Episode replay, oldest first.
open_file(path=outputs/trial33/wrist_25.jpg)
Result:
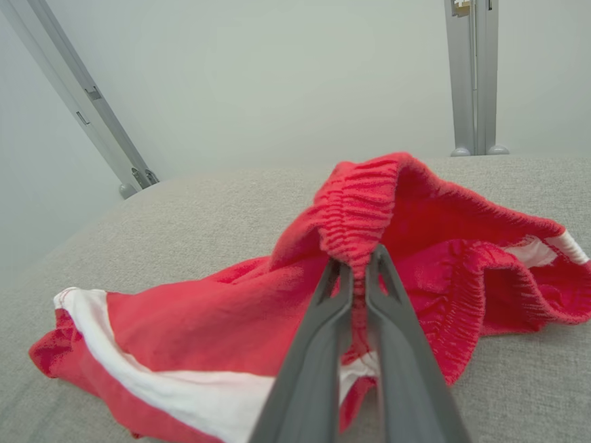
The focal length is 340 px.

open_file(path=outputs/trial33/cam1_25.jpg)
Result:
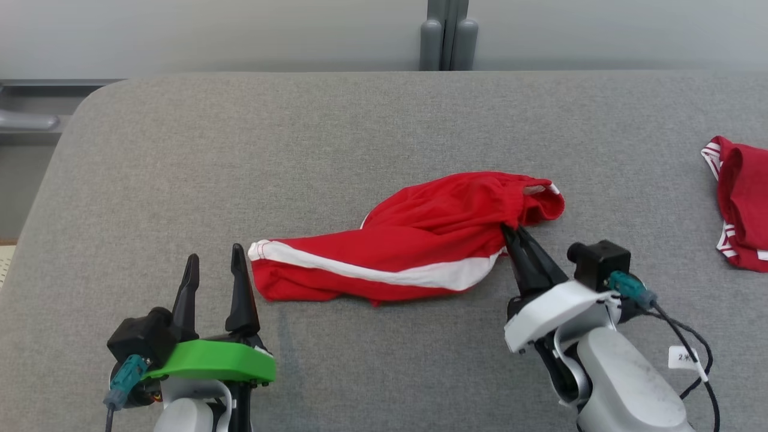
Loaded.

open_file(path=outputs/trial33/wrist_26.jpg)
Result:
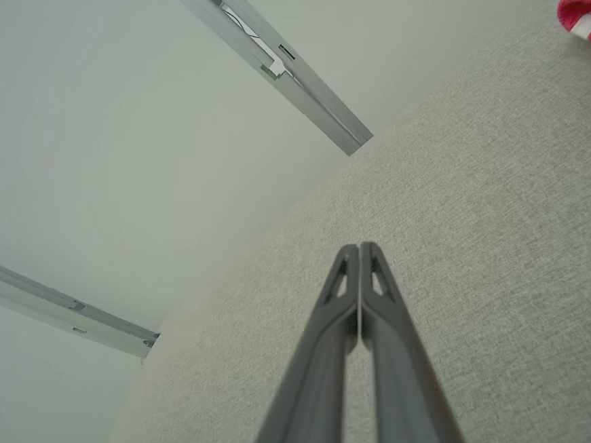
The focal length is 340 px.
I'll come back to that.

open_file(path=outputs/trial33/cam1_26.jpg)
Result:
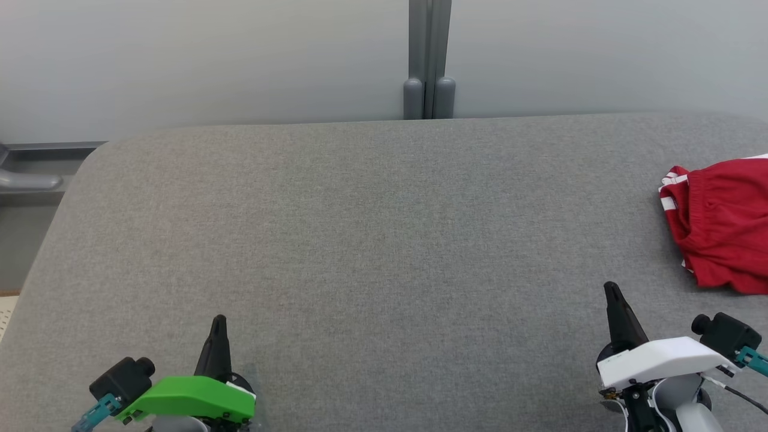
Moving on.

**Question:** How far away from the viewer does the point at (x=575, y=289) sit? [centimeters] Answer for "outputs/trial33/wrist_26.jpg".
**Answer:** 13.5 centimetres

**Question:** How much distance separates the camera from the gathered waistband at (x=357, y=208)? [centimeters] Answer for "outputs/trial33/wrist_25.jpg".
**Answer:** 9.8 centimetres

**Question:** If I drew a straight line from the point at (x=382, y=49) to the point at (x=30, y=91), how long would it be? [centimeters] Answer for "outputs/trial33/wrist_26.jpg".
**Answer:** 71.2 centimetres

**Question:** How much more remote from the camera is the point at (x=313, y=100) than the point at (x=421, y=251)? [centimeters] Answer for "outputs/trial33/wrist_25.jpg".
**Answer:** 57.4 centimetres

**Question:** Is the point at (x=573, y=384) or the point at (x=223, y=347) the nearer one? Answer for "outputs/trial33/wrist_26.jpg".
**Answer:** The point at (x=573, y=384)

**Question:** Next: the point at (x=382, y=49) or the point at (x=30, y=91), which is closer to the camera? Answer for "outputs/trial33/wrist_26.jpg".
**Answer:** The point at (x=382, y=49)

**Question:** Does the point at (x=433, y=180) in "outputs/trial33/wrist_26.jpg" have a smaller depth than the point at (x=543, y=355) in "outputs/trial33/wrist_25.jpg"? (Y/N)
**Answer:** N

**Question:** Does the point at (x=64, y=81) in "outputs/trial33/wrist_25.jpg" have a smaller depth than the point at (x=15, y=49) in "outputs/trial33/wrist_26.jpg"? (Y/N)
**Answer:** N

